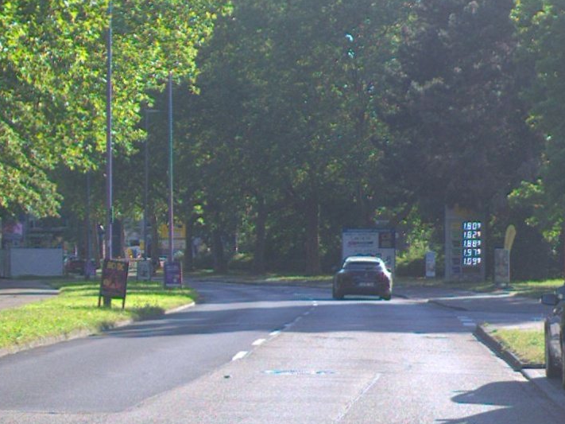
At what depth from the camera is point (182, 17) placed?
80.0 m

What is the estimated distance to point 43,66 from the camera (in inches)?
2513

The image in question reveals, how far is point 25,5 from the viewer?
5669 centimetres

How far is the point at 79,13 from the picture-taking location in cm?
5639
